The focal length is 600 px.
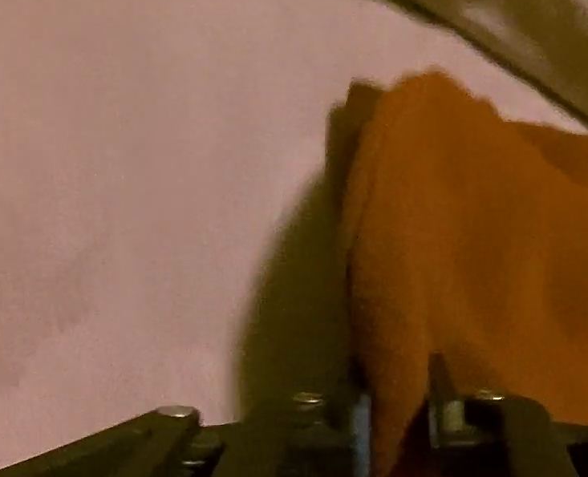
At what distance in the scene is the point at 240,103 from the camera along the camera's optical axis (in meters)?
0.268

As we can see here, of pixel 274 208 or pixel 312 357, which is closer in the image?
pixel 312 357

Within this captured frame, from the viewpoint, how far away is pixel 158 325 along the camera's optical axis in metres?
0.190

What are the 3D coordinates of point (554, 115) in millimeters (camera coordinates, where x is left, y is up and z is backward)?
(-166, 80, -354)

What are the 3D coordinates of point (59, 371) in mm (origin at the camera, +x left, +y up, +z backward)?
(72, -40, -170)

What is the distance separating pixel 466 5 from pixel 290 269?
9.63 inches

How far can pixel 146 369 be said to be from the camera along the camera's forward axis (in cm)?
17.9

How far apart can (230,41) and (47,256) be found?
0.156 m

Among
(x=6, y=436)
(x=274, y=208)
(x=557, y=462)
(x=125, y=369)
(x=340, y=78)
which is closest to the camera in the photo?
(x=557, y=462)

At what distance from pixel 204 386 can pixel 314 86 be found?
0.170m

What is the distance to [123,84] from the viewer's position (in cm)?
25.4

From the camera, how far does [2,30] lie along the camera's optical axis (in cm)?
25.2

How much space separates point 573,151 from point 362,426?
0.265 m

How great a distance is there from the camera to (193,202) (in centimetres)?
22.6

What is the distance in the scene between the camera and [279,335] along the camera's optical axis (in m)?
0.202

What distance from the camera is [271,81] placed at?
0.934 ft

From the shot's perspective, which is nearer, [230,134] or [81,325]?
[81,325]

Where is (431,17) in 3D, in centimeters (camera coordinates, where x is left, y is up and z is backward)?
(-9.1, 15.1, -38.1)

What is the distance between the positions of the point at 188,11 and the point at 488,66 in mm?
193

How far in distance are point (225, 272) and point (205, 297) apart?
0.013 meters

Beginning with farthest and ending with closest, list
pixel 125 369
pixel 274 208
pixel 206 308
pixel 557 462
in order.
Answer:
pixel 274 208 > pixel 206 308 > pixel 125 369 > pixel 557 462

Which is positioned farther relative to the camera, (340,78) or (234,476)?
(340,78)

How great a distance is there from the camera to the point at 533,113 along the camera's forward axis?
34.5 centimetres
